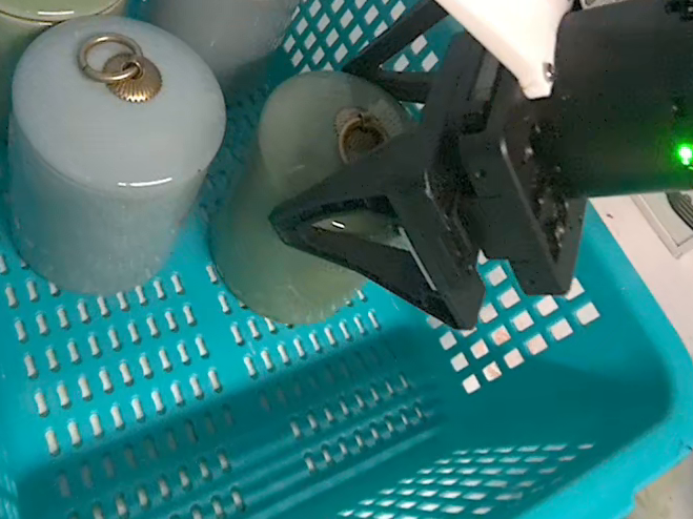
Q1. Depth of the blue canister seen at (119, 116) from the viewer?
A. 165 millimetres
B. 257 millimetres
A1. B.

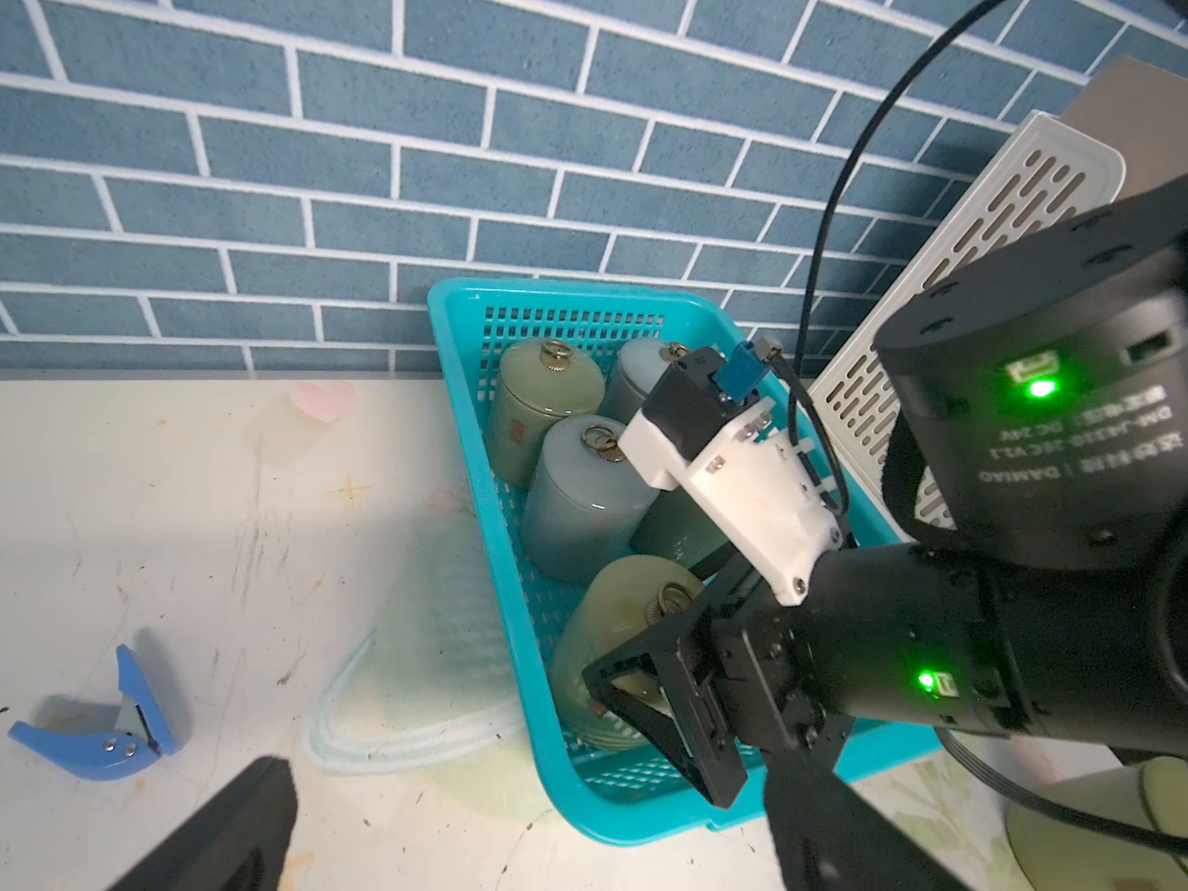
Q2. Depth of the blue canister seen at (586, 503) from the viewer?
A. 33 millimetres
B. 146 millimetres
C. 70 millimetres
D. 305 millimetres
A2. D.

